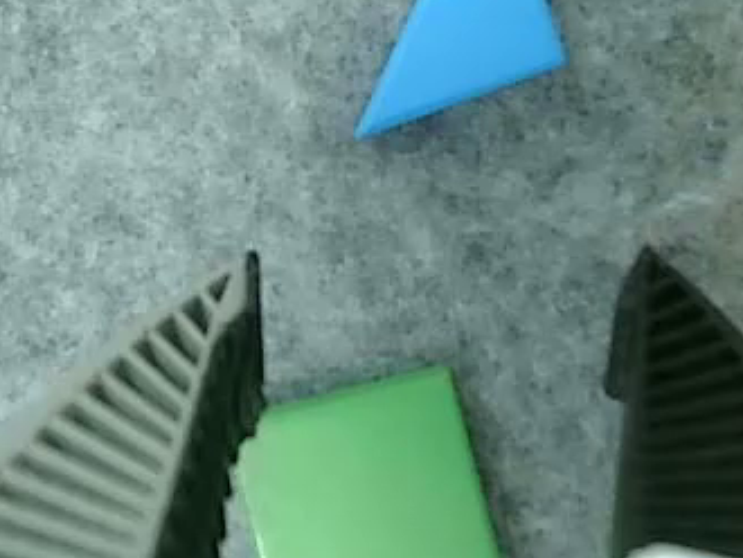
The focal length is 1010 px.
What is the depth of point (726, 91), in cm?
16.1
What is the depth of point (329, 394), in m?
0.16
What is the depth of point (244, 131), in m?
0.16
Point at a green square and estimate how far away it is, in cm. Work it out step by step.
Position in the image: (365, 511)
Endpoints: (258, 540), (478, 483)
Span in pixels = sqrt((478 - 258)^2 + (540 - 483)^2) = 227 px
True span ≈ 3.4 cm
Distance = focal length * true span / span in pixels = 1010 * 3.4 / 227 = 15.1 cm
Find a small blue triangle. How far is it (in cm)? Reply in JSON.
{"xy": [469, 16], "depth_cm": 15.2}
